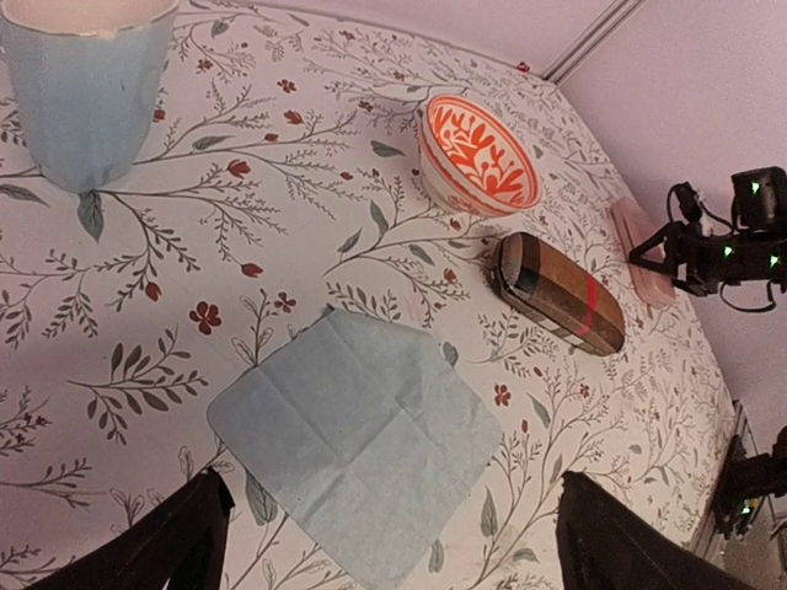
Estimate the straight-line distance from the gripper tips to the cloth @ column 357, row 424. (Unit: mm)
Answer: The separation between the fingertips and the cloth @ column 357, row 424 measures 126 mm.
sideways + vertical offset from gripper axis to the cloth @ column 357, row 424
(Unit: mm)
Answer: In the gripper's frame, pointing the fingers straight at the cloth @ column 357, row 424 calls for a shift of 18 mm left and 72 mm down.
